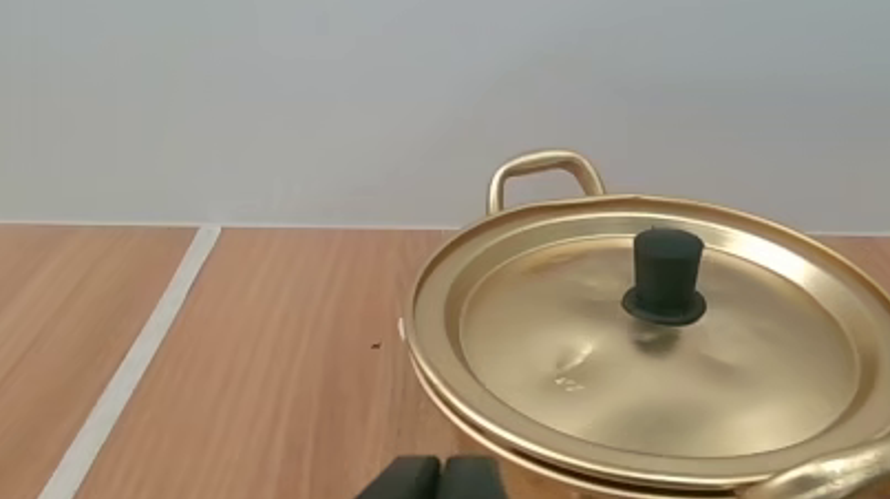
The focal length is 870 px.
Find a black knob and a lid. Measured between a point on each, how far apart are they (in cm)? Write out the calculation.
Black knob: pixel (665, 294), depth: about 28.0 cm
Lid: pixel (637, 338), depth: about 27.5 cm
Difference across the image: about 1.7 cm
Depth difference = 28.0 - 27.5 = 0.5 cm
Straight-line distance = sqrt(difference across the image^2 + depth difference^2) = sqrt(1.7^2 + 0.5^2) = 1.8 cm
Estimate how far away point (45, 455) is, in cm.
32.9
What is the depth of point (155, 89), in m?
0.450
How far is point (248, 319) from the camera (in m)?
0.415
